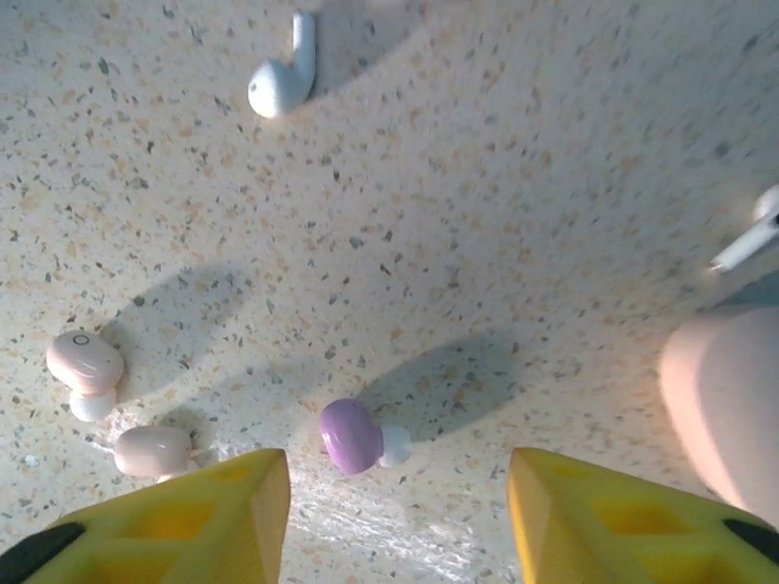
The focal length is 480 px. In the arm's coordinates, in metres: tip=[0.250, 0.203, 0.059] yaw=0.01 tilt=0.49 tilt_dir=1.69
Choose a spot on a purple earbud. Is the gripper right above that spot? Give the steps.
Purple earbud: pixel (358, 444)
Going straight down, the gripper lands at: (407, 416)
Error right in the image ~ -0.013 m
Error up in the image ~ -0.005 m
Image right, in the arm's axes = (cos(yaw), sin(yaw)) = (cos(0.01), sin(0.01)) = (1.000, 0.010)
Image up, in the arm's axes = (-sin(yaw), cos(yaw)) = (-0.010, 1.000)
Move = error right * image right + error up * image up = -0.013 * (1.000, 0.010) + (-0.005) * (-0.010, 1.000) = (-0.013, -0.005) m
Target = tip + move = (0.250, 0.203) + (-0.013, -0.005) = (0.237, 0.198) m
Distance to move = sqrt((-0.013)**2 + (-0.005)**2) = 0.014 m
Lined up (within 0.02 m)? 0.014 < 0.02, so yes
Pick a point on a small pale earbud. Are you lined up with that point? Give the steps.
Small pale earbud: pixel (79, 358)
Going straight down, the gripper lands at: (407, 416)
Error right in the image ~ -0.094 m
Error up in the image ~ 0.019 m
Image right, in the arm's axes = (cos(yaw), sin(yaw)) = (cos(0.01), sin(0.01)) = (1.000, 0.010)
Image up, in the arm's axes = (-sin(yaw), cos(yaw)) = (-0.010, 1.000)
Move = error right * image right + error up * image up = -0.094 * (1.000, 0.010) + 0.019 * (-0.010, 1.000) = (-0.094, 0.018) m
Target = tip + move = (0.250, 0.203) + (-0.094, 0.018) = (0.156, 0.221) m
Distance to move = sqrt((-0.094)**2 + 0.018**2) = 0.096 m
Lined up (within 0.02 m)? 0.096 >= 0.02, so no
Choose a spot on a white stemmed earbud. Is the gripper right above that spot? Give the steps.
White stemmed earbud: pixel (280, 85)
Going straight down, the gripper lands at: (407, 416)
Error right in the image ~ -0.035 m
Error up in the image ~ 0.096 m
Image right, in the arm's axes = (cos(yaw), sin(yaw)) = (cos(0.01), sin(0.01)) = (1.000, 0.010)
Image up, in the arm's axes = (-sin(yaw), cos(yaw)) = (-0.010, 1.000)
Move = error right * image right + error up * image up = -0.035 * (1.000, 0.010) + 0.096 * (-0.010, 1.000) = (-0.036, 0.096) m
Target = tip + move = (0.250, 0.203) + (-0.036, 0.096) = (0.214, 0.299) m
Distance to move = sqrt((-0.036)**2 + 0.096**2) = 0.103 m
Lined up (within 0.02 m)? 0.103 >= 0.02, so no
